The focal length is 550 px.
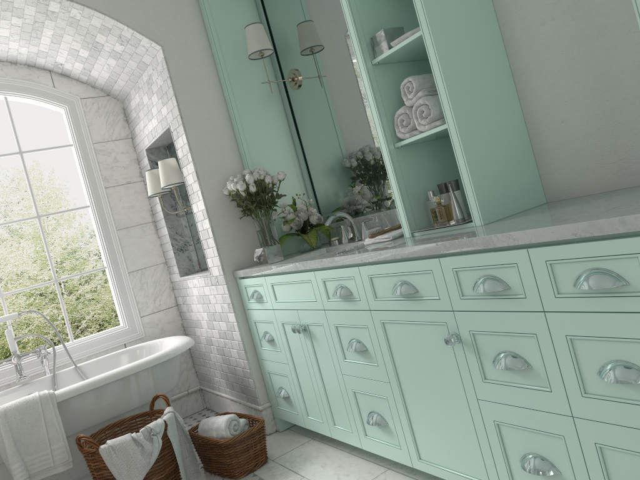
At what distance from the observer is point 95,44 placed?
3.98m

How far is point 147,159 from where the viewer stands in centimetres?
454

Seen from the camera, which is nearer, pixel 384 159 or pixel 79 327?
pixel 384 159

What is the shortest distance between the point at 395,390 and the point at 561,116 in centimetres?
142

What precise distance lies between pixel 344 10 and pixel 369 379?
1.80 m

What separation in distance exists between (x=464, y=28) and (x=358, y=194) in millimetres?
1471

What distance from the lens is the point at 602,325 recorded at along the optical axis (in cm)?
162

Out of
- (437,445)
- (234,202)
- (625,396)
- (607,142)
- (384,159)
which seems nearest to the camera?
(625,396)

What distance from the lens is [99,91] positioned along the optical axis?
185 inches

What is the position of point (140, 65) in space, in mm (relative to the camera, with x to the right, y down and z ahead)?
(-1322, -1113, 4088)

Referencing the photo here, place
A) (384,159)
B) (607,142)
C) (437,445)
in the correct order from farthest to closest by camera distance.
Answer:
(384,159), (437,445), (607,142)

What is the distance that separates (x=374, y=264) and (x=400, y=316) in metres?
0.28

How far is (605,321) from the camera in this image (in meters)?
1.61

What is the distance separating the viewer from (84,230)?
9.25m

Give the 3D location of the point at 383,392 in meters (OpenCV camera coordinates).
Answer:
(0.30, 0.84, 2.64)

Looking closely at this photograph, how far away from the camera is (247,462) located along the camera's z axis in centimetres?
330

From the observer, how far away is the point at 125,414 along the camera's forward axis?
3.53m

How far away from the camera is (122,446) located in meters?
2.87

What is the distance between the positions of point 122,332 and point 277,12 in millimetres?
2797

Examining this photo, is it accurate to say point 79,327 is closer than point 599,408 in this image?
No

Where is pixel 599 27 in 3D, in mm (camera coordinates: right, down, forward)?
(1084, -734, 2146)

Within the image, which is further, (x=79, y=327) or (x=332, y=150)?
(x=79, y=327)

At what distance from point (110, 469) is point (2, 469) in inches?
31.0
